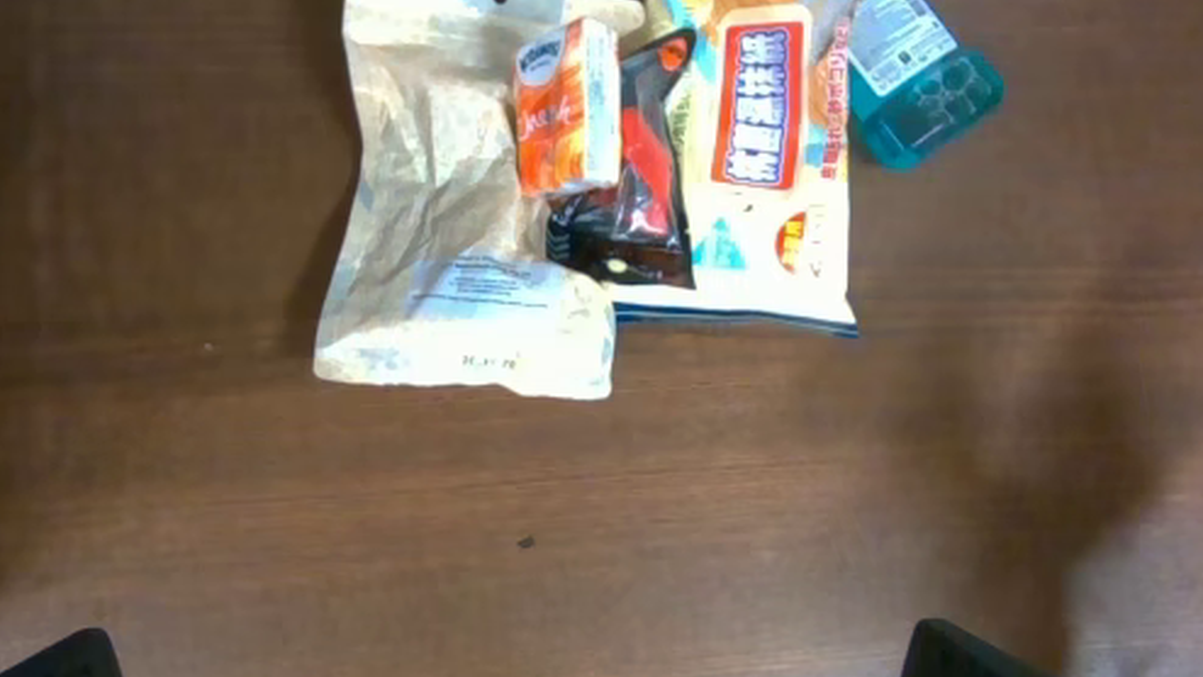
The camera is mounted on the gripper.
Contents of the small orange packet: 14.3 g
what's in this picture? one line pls A wrist-camera view of a few packages and a bottle grouped together on a brown wooden surface.
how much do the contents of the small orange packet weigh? The contents weigh 14.3 g.
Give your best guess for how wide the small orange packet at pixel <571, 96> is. 52mm.
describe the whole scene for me Several packaged items are clustered at the top of a dark brown wood-grain surface, some cut off by the frame edge. The rest of the surface is mostly bare apart from a small dark speck and some shadows. Dark gripper tips show at the two bottom corners.
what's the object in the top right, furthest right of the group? It's a translucent teal bottle with a white printed label.
